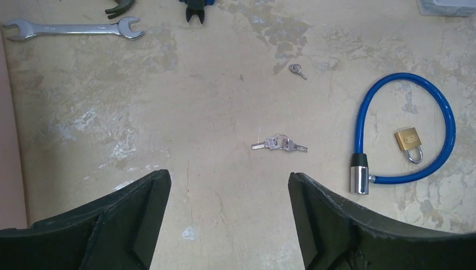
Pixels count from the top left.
1. In the camera's view, which way, left or right, should the separate single key at pixel (298, 69) be pushed to move it toward the gripper?
[A] left
[B] right
A
2. To push the brass padlock at pixel (407, 139) away from the separate single key at pixel (298, 69), should I put my hand on the left or right side of the brass padlock at pixel (407, 139), as seen from the camera?
[A] left
[B] right
A
3. Which side, right or left, should the arm veer to avoid clipping the wrench at pixel (68, 28)?
[A] right
[B] left
A
4. From the camera's view, which way should the wrench at pixel (68, 28) be slid if it is meant to get closer to the brass padlock at pixel (407, 139) sideways: right or left?
[A] right
[B] left
A
5. Suppose the gripper picks items starting from the bottom of the frame and working up. Which of the separate single key at pixel (298, 69) or the wrench at pixel (68, 28) does it pick second?
[A] the separate single key
[B] the wrench
B
